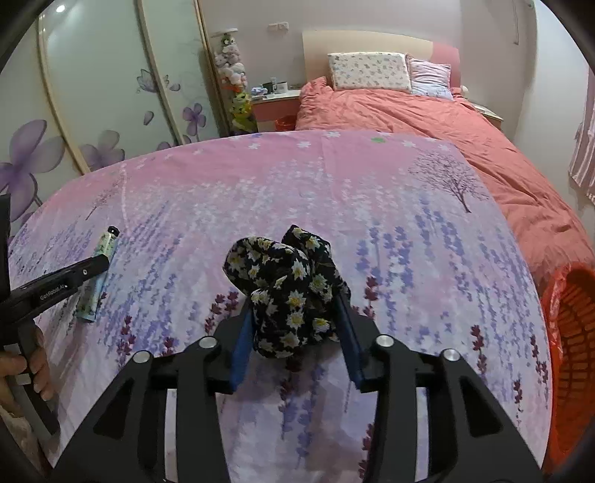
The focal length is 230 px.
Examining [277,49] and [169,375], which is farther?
[277,49]

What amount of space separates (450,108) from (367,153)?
1.609 m

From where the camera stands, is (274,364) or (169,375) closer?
(169,375)

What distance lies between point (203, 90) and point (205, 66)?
0.890ft

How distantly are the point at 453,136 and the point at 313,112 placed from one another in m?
0.785

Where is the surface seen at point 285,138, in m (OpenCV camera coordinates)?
(-0.019, -0.157, 0.326)

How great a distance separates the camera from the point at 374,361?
0.068m

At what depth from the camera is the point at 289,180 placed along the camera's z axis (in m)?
0.247

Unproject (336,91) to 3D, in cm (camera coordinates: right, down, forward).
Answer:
(29.4, -113.2, 143.9)

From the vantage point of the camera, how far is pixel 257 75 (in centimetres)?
167.8

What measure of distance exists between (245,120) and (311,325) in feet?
7.090

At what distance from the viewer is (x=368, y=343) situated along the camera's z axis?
0.250ft

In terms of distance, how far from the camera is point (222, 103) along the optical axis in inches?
72.95

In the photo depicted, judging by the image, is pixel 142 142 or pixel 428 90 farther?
pixel 428 90

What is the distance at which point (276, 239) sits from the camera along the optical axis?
190mm

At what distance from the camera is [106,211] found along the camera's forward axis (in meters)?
0.273

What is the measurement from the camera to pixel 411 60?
1.307 metres
